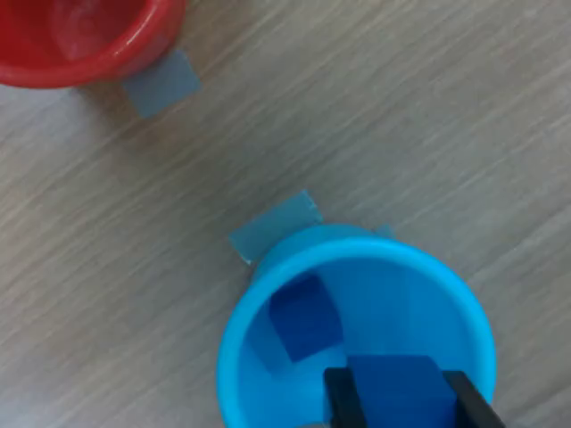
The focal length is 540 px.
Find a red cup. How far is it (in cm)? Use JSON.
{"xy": [58, 44], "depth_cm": 23.5}
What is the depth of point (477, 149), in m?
0.26
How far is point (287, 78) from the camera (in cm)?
25.0
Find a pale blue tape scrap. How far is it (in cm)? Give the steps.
Position in the image: (298, 213)
Edge pixels: (237, 250), (315, 204)
Span in pixels = √((315 - 237)² + (250 - 204)²) = 91 px
Physical span ≈ 4.4 cm
Distance from the camera = focal length × physical span / span in pixels = 540 × 4.4 / 91 = 26.1 cm
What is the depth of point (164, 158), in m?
0.25
